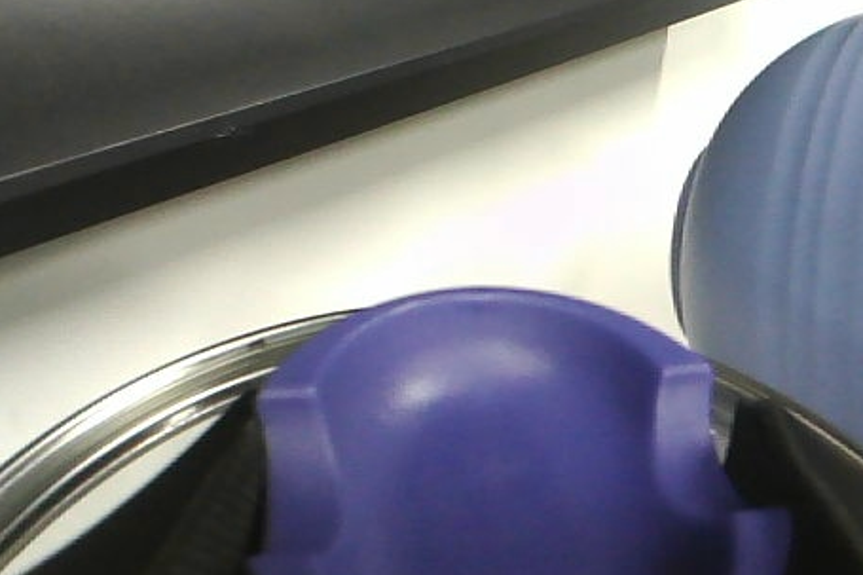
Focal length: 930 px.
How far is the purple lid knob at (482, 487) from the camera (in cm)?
9.9
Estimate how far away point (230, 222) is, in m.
0.355
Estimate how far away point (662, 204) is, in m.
0.551
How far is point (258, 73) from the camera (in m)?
0.288
